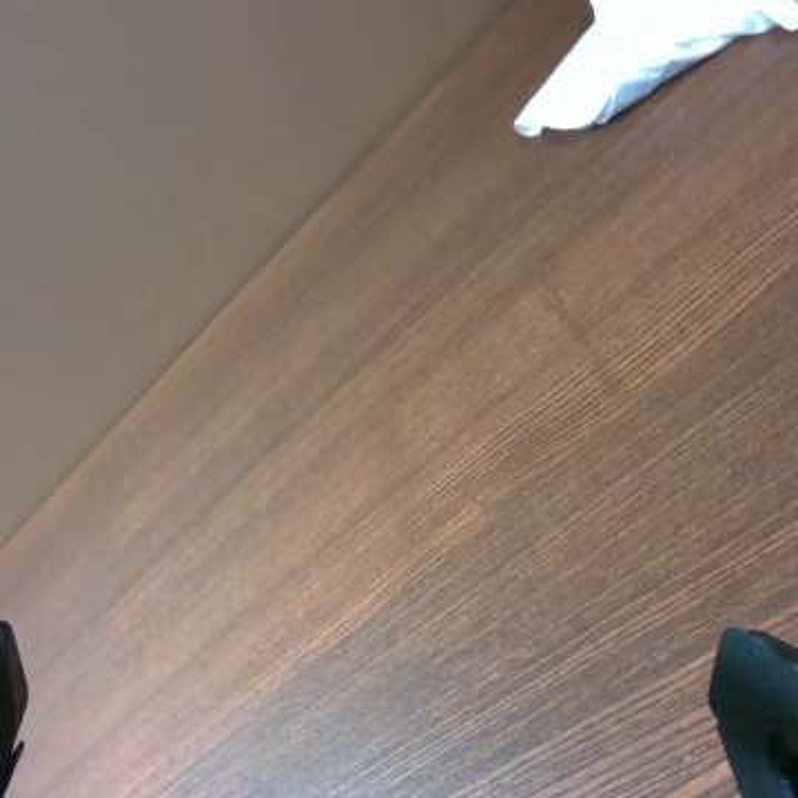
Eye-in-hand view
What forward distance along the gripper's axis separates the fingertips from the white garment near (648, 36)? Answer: 34.6 centimetres
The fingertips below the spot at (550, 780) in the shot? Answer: No
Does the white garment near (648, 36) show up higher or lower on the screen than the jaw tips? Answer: Higher
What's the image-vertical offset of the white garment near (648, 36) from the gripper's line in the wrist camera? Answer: Up: 8.8 centimetres
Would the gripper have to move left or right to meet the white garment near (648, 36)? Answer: Right
